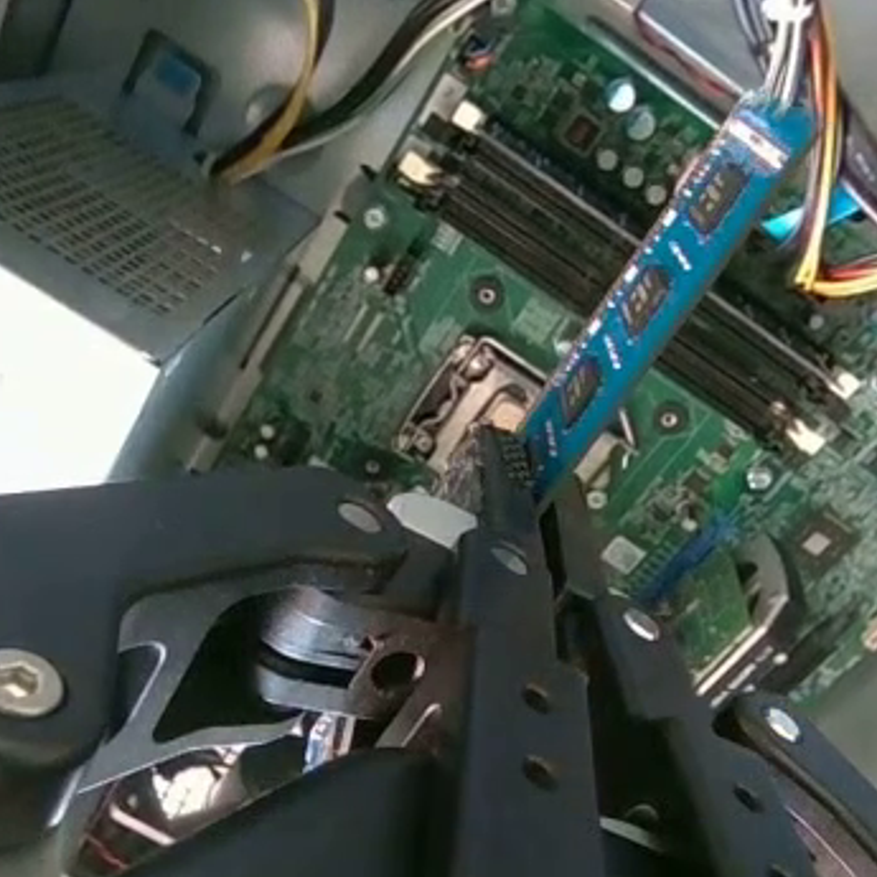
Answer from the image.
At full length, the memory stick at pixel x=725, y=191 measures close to 63 mm.
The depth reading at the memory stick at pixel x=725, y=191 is 143 mm.
